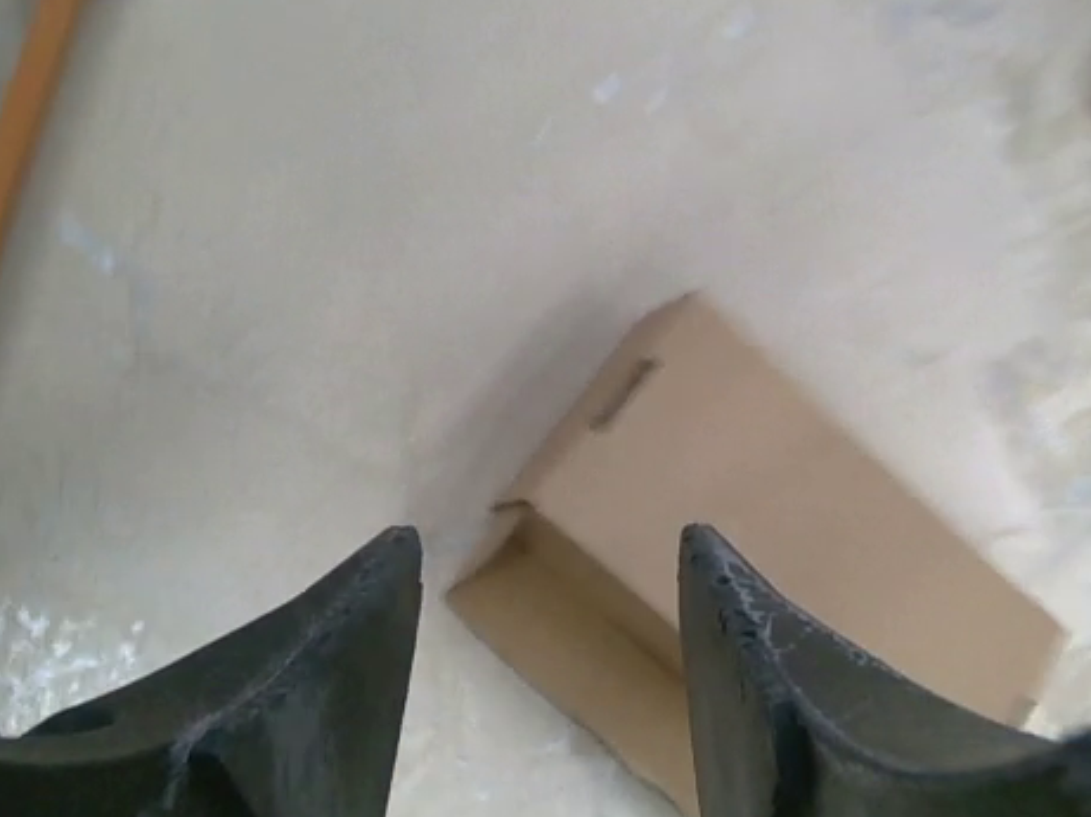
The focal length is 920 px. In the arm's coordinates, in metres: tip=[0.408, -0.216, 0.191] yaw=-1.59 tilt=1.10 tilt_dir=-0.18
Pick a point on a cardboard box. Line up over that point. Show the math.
Cardboard box: at (687, 432)
Where the gripper would land: (416, 585)
Gap right in the image ~ 0.075 m
Gap up in the image ~ 0.046 m
Image right, in the arm's axes = (cos(yaw), sin(yaw)) = (cos(-1.59), sin(-1.59)) = (-0.019, -1.000)
Image up, in the arm's axes = (-sin(yaw), cos(yaw)) = (1.000, -0.019)
Move = gap right * image right + gap up * image up = 0.075 * (-0.019, -1.000) + 0.046 * (1.000, -0.019) = (0.045, -0.076) m
Goal = tip + move = (0.408, -0.216) + (0.045, -0.076) = (0.453, -0.292) m
Length of the move = sqrt(0.045**2 + (-0.076)**2) = 0.088 m
Lined up to begin with (within 0.02 m)? 0.088 >= 0.02, so no
